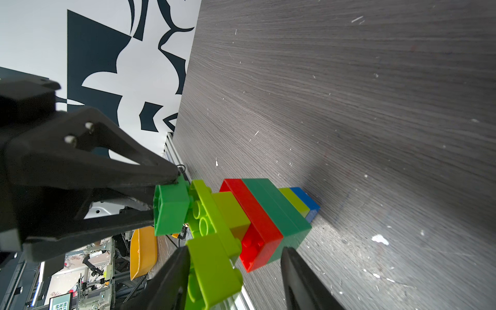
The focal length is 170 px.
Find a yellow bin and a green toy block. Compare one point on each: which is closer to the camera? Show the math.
Yellow bin: at (143, 240), depth ≈ 64.0 cm
Green toy block: at (236, 220), depth ≈ 11.9 cm
Depths: 11.9 < 64.0
Answer: green toy block
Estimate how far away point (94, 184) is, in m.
0.100
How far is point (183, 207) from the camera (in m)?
0.121
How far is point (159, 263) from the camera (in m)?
0.622
